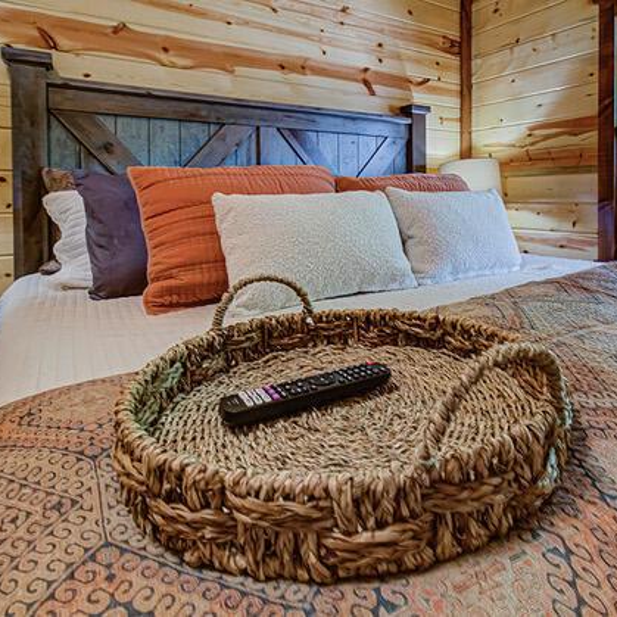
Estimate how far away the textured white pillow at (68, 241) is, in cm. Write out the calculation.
Edge pixels: (63, 190), (73, 289)
Real size across the line of sight ≈ 33.4 cm
Apparent size = √((73 − 63)² + (289 − 190)²) = 100 px
Focal length ≈ 520 px
Distance from the camera = focal length × real size / apparent size = 520 × 33.4 / 100 = 173.7 cm
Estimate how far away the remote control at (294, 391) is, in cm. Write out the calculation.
Edge pixels: (220, 413), (391, 375)
Real size across the line of sight ≈ 20.3 cm
Apparent size = √((391 − 220)² + (413 − 375)²) = 175 px
Distance from the camera = focal length × real size / apparent size = 520 × 20.3 / 175 = 60.3 cm
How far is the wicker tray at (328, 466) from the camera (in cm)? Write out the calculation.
Edge pixels: (121, 394), (553, 492)
Real size across the line of sight ≈ 34.0 cm
Apparent size = √((553 − 121)² + (492 − 394)²) = 443 px
Distance from the camera = focal length × real size / apparent size = 520 × 34.0 / 443 = 39.9 cm
